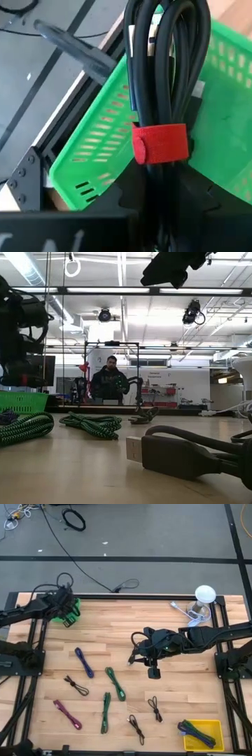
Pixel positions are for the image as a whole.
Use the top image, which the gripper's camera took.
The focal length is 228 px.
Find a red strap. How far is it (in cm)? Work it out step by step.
Location: (161, 144)
Edge pixels: (132, 143), (187, 143)
Apparent size = 187 − 132 = 55 px
Physical size ≈ 2.1 cm
Depth = focal length × physical size ÷ apparent size = 228 × 2.1 ÷ 55 = 8.7 cm
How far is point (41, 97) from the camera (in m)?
1.497
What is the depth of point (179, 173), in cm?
8.3
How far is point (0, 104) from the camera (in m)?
1.713
